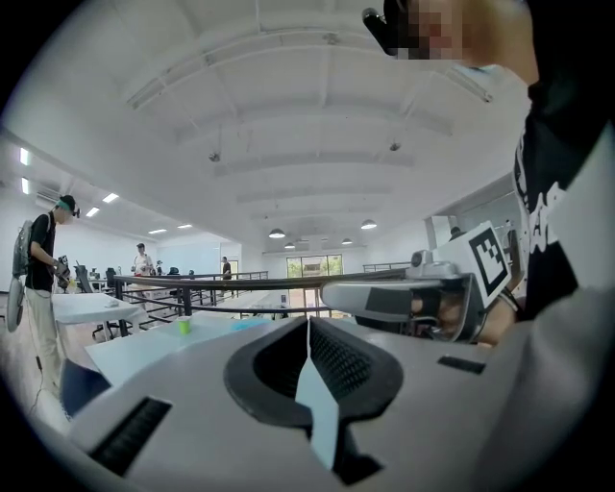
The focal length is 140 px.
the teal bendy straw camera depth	Not in frame.
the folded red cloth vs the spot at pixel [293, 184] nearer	Can't see any folded red cloth.
distance between the spot at pixel [269, 188] and the green cup @ [183, 327]	4.72 m.
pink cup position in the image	Can't see any pink cup.
